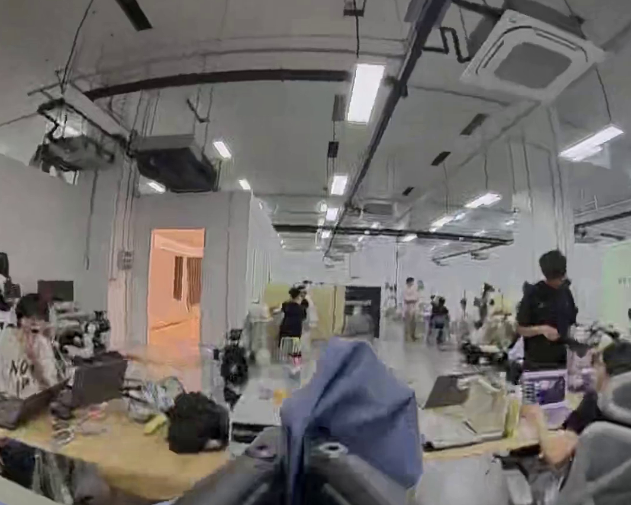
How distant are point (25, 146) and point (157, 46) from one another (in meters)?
2.866

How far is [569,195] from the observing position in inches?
211.08

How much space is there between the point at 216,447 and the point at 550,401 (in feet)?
5.309

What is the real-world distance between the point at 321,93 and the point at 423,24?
389.2 cm

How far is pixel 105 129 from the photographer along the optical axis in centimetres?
384.9

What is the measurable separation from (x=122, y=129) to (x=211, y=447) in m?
4.547

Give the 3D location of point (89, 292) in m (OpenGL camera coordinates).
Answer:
(-4.012, -0.633, -5.073)

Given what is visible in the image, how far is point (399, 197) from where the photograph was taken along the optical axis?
28.469ft

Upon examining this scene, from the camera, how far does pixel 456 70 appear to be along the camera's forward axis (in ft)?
16.595

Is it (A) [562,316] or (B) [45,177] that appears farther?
(B) [45,177]

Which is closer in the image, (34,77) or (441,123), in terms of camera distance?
(34,77)

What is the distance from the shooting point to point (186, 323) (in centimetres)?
596.0

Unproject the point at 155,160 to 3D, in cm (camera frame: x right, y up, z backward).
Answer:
(-250.5, 151.5, -484.1)

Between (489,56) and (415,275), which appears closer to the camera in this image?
(489,56)

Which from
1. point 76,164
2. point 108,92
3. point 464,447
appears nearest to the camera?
point 464,447

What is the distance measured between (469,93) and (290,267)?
5472 mm

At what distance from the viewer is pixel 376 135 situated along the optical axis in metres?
4.979

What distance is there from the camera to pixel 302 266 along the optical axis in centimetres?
805.8

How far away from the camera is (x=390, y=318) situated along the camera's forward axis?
25.385 feet

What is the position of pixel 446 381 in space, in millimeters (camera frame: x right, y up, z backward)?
(620, -588, -1424)

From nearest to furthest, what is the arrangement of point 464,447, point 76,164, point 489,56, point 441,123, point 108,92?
point 464,447
point 489,56
point 108,92
point 76,164
point 441,123

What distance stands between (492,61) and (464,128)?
4.924 metres

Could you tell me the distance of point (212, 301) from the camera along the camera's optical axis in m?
5.936
